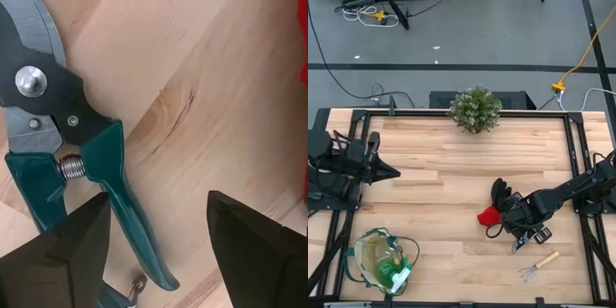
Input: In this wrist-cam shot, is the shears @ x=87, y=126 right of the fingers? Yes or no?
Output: no
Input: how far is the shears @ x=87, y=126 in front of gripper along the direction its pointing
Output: 1.8 centimeters more.
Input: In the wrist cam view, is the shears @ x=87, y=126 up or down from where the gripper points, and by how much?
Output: A correction of 2.6 centimeters up.
